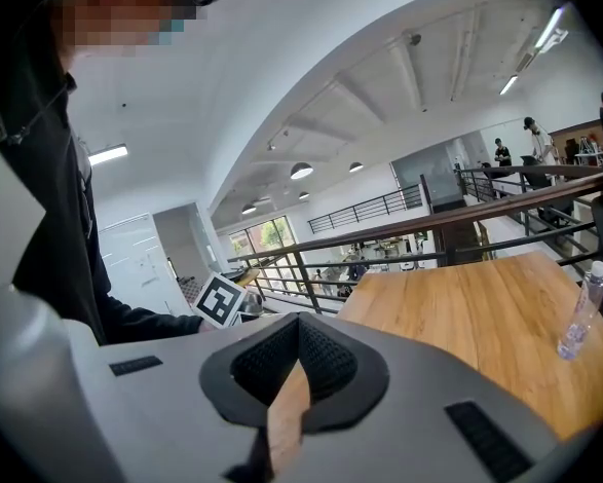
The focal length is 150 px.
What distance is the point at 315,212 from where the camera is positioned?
8553 millimetres

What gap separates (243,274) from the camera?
6.852 ft

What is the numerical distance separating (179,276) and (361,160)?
26.740 ft

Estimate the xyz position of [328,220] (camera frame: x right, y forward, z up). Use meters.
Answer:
(1.394, 8.005, 1.100)

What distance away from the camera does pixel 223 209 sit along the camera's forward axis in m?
5.637

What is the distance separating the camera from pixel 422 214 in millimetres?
5050

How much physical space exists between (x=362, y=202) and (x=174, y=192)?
6.737 metres

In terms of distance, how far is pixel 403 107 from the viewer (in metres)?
3.620

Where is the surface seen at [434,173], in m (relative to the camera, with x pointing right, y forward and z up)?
(5.004, 4.540, 2.565)

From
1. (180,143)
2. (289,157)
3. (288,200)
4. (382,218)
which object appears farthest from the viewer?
(288,200)

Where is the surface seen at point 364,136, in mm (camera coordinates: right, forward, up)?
(2541, 5347, 4265)

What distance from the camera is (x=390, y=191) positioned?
5778 mm

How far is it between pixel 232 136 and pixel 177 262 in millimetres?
4464

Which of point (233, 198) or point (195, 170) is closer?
point (195, 170)

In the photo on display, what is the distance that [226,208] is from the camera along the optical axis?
224.20 inches

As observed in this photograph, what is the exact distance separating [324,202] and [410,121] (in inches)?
209.50

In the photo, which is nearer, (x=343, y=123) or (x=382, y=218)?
(x=343, y=123)

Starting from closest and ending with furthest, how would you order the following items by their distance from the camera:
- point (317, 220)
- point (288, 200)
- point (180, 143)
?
point (180, 143) < point (288, 200) < point (317, 220)

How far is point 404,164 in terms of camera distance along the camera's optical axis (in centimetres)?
519.9

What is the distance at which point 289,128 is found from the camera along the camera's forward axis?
3.735m

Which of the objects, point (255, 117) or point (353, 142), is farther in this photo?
point (353, 142)

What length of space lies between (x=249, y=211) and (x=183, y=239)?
8.101 ft

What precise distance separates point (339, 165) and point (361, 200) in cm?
190.3
